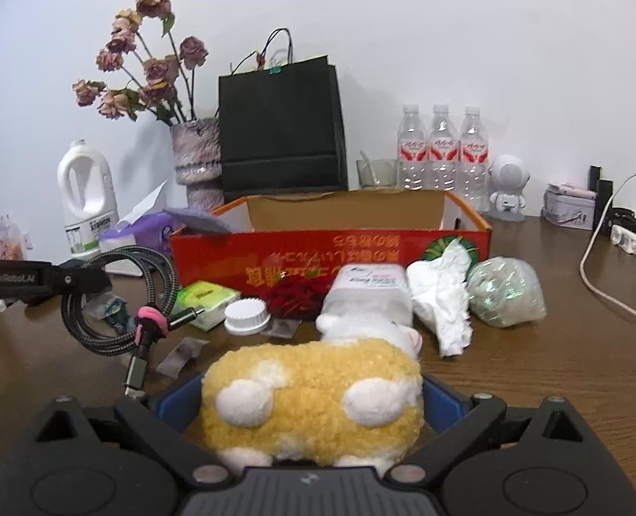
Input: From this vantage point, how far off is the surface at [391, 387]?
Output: 99 mm
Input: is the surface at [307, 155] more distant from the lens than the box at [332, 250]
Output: Yes
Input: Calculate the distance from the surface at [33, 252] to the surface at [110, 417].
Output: 1791 mm
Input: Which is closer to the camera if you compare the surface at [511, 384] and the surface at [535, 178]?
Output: The surface at [511, 384]
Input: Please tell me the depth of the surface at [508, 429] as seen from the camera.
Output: 74 mm
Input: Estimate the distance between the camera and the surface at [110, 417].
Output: 71 mm
